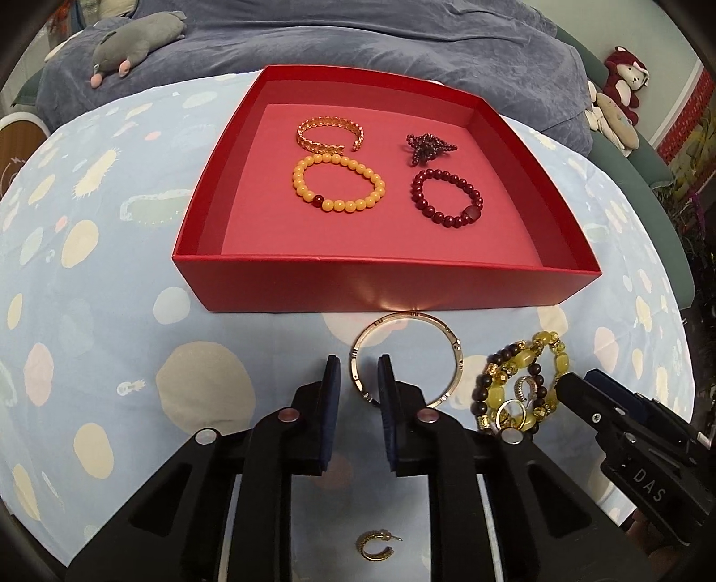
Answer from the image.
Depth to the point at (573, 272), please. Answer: 12.5 cm
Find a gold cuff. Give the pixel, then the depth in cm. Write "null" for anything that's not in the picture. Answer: (330, 132), 22.1 cm
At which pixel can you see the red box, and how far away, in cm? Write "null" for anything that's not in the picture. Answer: (384, 286), 12.0 cm
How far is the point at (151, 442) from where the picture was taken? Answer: 9.3 cm
